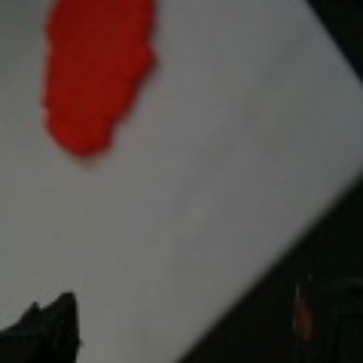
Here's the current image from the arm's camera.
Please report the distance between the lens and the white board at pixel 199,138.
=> 29.0 cm
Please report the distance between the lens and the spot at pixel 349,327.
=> 11.3 cm
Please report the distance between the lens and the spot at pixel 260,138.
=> 27.0 cm
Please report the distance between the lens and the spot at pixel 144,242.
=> 30.0 cm
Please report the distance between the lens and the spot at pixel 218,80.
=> 28.9 cm
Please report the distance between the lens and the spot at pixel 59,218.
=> 34.1 cm
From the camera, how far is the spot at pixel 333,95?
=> 25.3 cm
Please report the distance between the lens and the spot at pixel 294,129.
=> 26.1 cm
